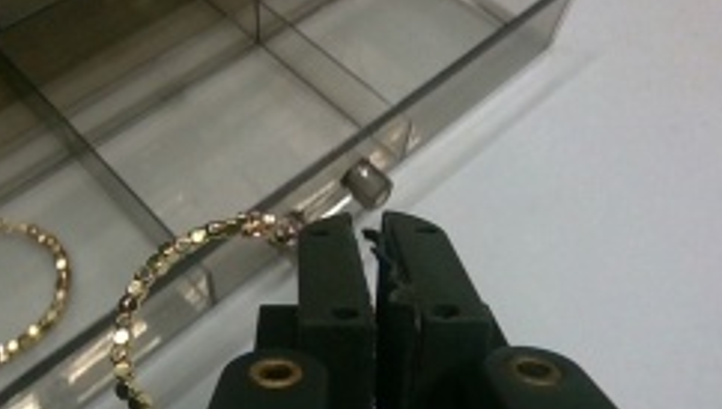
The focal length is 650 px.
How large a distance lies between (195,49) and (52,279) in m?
0.09

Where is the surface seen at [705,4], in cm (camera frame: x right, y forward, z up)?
(12.8, 25.9, 7.4)

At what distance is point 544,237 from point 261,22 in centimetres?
11.9

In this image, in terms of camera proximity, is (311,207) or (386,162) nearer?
(311,207)

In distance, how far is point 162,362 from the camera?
15.7 centimetres

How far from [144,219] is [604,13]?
0.598 ft

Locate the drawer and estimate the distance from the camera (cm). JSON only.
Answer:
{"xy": [484, 49], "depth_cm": 19.0}

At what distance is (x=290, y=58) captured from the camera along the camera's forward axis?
0.22 metres

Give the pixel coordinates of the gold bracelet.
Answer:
(180, 294)

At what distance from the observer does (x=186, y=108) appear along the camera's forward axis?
20.4 cm

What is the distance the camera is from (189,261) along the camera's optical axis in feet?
0.46

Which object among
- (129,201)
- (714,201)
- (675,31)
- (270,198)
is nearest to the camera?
(270,198)

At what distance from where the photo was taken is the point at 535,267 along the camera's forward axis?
7.27 inches

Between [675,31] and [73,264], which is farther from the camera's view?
[675,31]

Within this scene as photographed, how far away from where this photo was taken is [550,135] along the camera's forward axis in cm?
21.3

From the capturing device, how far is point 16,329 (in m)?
0.16

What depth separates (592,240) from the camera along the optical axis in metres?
0.19

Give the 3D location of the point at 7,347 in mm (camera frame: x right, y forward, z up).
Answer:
(-88, 152, -36)

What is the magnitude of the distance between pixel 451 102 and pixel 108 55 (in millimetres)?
114
